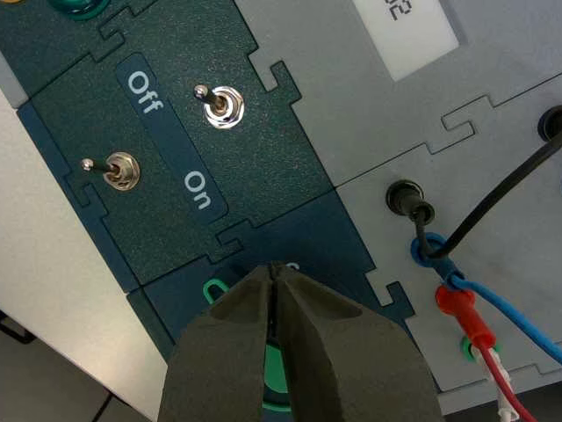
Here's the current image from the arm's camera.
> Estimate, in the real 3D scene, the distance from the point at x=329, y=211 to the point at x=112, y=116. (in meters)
Around 0.102m
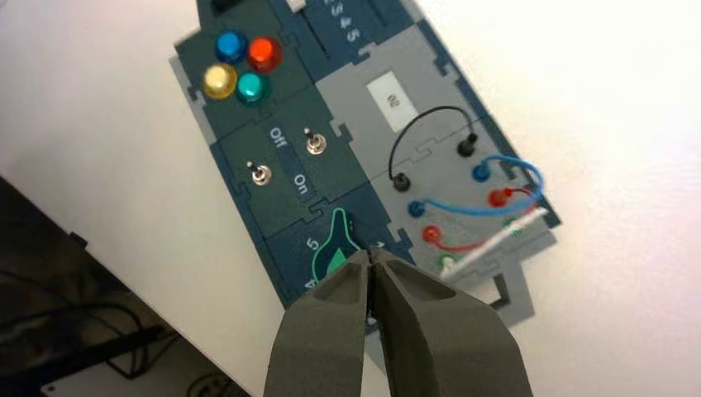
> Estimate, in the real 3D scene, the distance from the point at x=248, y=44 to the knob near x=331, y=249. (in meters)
Around 0.206m
